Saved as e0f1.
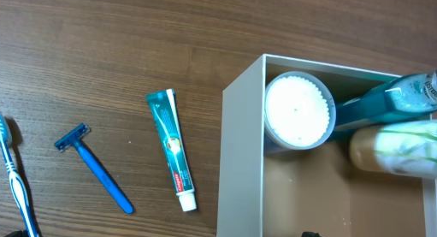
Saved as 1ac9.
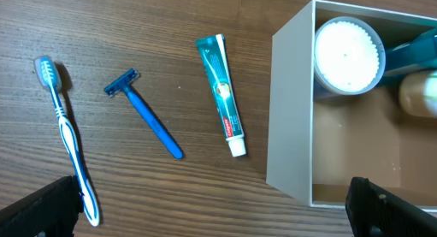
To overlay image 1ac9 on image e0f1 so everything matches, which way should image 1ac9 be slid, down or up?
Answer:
down
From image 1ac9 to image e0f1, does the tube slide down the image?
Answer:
yes
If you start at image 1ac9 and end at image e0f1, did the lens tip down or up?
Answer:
up
